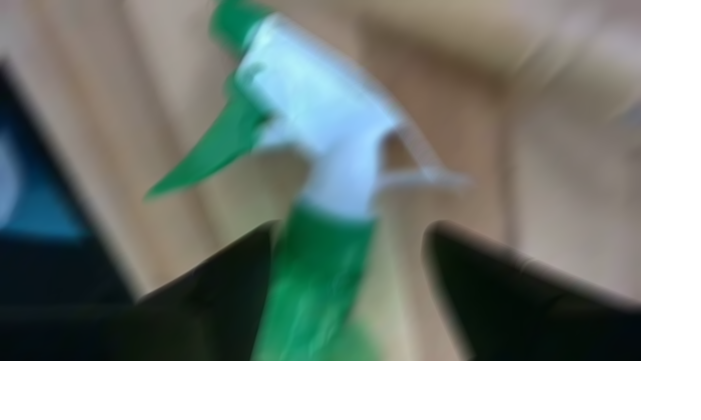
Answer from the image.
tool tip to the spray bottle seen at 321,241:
0.5 inches
